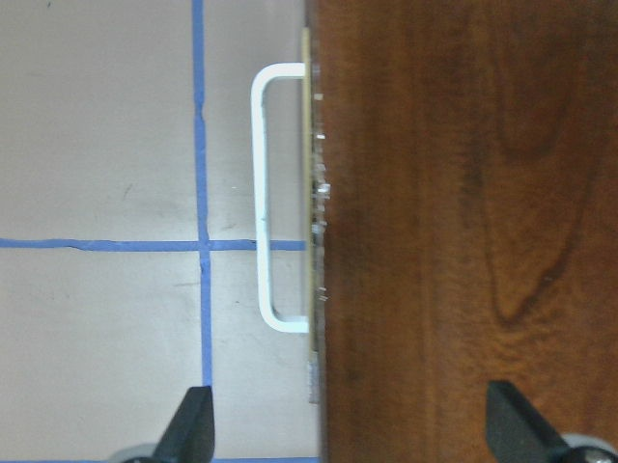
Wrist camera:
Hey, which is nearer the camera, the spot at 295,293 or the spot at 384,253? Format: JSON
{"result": "spot at 384,253"}
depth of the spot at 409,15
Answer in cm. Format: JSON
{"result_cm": 21.0}
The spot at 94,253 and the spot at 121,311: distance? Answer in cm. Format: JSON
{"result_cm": 6.3}
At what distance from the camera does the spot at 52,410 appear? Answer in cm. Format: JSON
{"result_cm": 45.9}
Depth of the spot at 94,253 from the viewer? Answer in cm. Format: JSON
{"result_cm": 43.4}
